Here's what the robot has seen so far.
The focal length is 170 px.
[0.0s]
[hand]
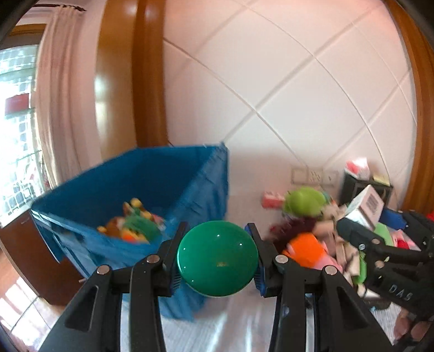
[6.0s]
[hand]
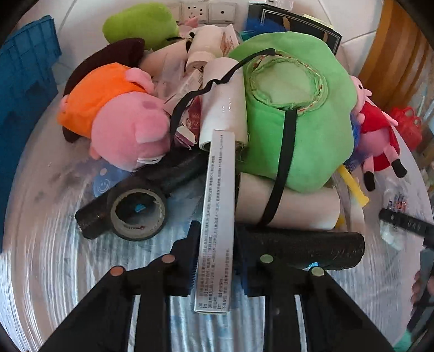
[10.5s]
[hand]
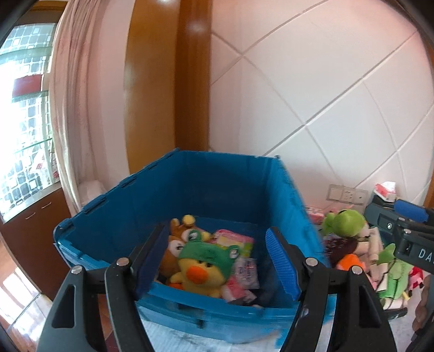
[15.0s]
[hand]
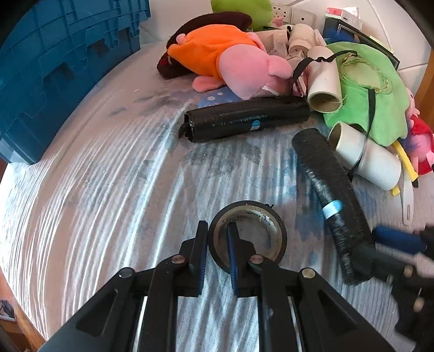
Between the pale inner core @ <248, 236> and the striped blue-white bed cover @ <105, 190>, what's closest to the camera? the pale inner core
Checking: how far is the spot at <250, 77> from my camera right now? 15.0 centimetres
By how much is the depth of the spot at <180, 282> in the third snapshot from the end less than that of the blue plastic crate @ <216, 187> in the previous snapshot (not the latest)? 59.6 centimetres
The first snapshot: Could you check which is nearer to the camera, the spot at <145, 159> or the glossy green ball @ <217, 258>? the glossy green ball @ <217, 258>
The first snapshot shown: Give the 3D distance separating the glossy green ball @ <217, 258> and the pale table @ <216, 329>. 33.9 centimetres
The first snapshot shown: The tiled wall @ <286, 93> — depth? 62.4 centimetres
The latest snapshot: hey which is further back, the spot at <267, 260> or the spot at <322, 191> the spot at <322, 191>
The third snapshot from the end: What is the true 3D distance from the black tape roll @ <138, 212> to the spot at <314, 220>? 16.0 centimetres
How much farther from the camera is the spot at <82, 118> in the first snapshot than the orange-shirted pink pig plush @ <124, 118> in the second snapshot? 81.8 centimetres
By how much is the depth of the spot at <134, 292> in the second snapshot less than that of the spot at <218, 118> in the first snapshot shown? 67.1 centimetres
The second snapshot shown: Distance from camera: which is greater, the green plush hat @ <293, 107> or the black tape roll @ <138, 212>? the black tape roll
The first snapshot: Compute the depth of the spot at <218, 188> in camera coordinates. 36.4 centimetres
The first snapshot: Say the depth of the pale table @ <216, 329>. 25.3 centimetres
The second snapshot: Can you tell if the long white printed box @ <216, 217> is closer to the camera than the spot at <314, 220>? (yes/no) yes
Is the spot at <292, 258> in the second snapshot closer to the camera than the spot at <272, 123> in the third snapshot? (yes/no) yes
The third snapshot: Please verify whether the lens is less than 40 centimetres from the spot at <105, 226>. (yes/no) yes
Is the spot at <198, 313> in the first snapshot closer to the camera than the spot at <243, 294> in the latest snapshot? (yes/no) no
